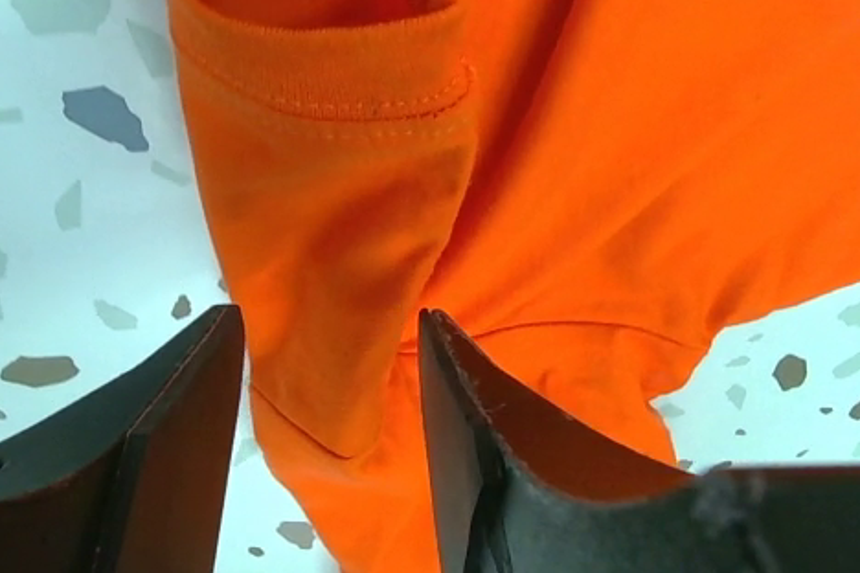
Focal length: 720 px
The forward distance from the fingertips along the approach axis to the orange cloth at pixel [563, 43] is 5.7 cm.
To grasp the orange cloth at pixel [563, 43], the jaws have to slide right.
